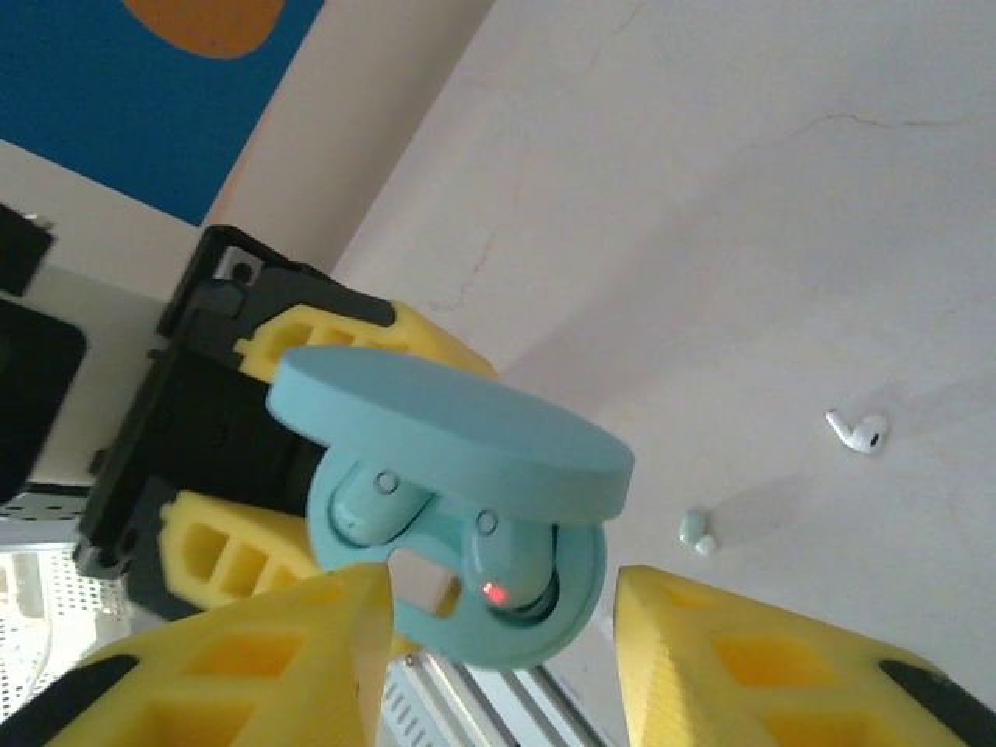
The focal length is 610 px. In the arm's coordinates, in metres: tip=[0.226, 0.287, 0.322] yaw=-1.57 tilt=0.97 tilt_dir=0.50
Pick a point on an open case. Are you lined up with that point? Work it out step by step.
Open case: pixel (450, 607)
Spot straight below the gripper: (512, 592)
Offset right in the picture ≈ -0.014 m
Offset up in the picture ≈ -0.003 m
Picture right, in the arm's axes = (cos(yaw), sin(yaw)) = (cos(-1.57), sin(-1.57)) = (0.001, -1.000)
Picture up, in the arm's axes = (-sin(yaw), cos(yaw)) = (1.000, 0.001)
Move = offset right · picture right + offset up · picture up = -0.014 · (0.001, -1.000) + (-0.003) · (1.000, 0.001) = (-0.003, 0.014) m
New position = tip + move = (0.226, 0.287) + (-0.003, 0.014) = (0.223, 0.301) m
Distance to move = √((-0.003)² + 0.014²) = 0.014 m
Lined up (within 0.02 m)? 0.014 < 0.02, so yes
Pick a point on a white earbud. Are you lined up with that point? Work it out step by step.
White earbud: pixel (856, 433)
Spot straight below the gripper: (512, 592)
Offset right in the picture ≈ 0.027 m
Offset up in the picture ≈ 0.083 m
Picture right, in the arm's axes = (cos(yaw), sin(yaw)) = (cos(-1.57), sin(-1.57)) = (0.001, -1.000)
Picture up, in the arm's axes = (-sin(yaw), cos(yaw)) = (1.000, 0.001)
Move = offset right · picture right + offset up · picture up = 0.027 · (0.001, -1.000) + 0.083 · (1.000, 0.001) = (0.083, -0.027) m
New position = tip + move = (0.226, 0.287) + (0.083, -0.027) = (0.309, 0.260) m
Distance to move = √(0.083² + (-0.027)²) = 0.087 m
Lined up (within 0.02 m)? 0.087 ≥ 0.02, so no
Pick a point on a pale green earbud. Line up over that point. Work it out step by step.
Pale green earbud: pixel (696, 531)
Spot straight below the gripper: (512, 592)
Offset right in the picture ≈ -0.068 m (measured parallel to the ground, though from here the point appears right of the landing spot)
Offset up in the picture ≈ 0.036 m
Picture right, in the arm's axes = (cos(yaw), sin(yaw)) = (cos(-1.57), sin(-1.57)) = (0.001, -1.000)
Picture up, in the arm's axes = (-sin(yaw), cos(yaw)) = (1.000, 0.001)
Move = offset right · picture right + offset up · picture up = -0.068 · (0.001, -1.000) + 0.036 · (1.000, 0.001) = (0.036, 0.068) m
New position = tip + move = (0.226, 0.287) + (0.036, 0.068) = (0.262, 0.355) m
Distance to move = √(0.036² + 0.068²) = 0.077 m
Lined up to begin with (within 0.02 m)? 0.077 ≥ 0.02, so no
